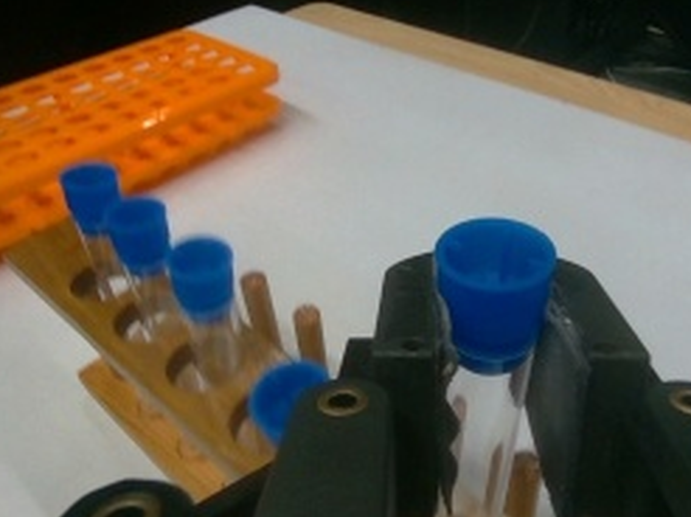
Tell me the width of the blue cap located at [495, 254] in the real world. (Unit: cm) 1.4 centimetres.
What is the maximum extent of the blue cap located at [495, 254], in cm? 2.1 centimetres.
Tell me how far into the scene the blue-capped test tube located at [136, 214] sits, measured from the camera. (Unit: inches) 6.6 inches.
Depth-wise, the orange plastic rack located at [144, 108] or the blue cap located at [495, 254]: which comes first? The blue cap.
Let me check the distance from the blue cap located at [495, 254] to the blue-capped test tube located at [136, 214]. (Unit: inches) 4.9 inches.
